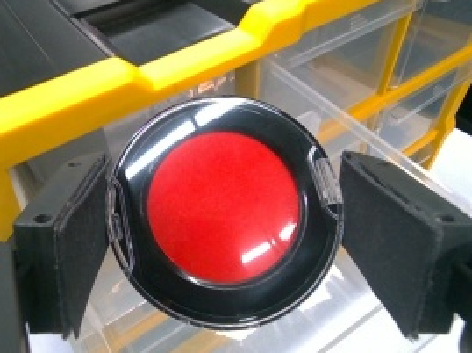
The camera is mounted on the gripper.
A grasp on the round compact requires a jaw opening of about 51 mm.
